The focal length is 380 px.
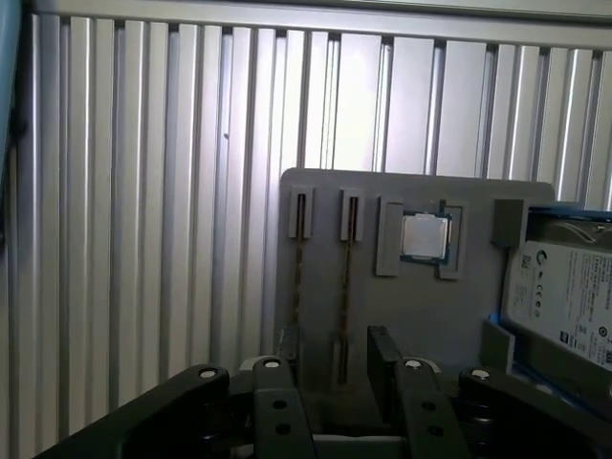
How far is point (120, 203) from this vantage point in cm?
28.8

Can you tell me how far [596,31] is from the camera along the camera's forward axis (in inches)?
10.89

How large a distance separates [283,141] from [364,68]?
0.08 m

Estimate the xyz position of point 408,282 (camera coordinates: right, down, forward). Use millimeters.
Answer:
(77, 37, 285)

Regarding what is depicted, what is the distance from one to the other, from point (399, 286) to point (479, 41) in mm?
192

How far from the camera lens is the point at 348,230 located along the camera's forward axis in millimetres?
270

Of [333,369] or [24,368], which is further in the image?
[24,368]

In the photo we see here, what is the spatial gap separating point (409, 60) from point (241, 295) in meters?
0.22

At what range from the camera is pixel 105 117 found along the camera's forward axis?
28.2cm

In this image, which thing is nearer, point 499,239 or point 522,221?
point 522,221

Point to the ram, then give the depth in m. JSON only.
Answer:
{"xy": [345, 277], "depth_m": 0.283}

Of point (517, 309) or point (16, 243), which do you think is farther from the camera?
point (16, 243)

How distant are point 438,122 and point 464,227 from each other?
0.264ft

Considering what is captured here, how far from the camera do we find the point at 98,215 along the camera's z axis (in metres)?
0.29

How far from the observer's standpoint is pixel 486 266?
28.4 cm

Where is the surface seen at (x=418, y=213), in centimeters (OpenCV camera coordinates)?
(8.2, -1.5, 27.6)

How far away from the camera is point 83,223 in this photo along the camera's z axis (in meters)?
0.29

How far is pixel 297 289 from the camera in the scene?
28.3cm
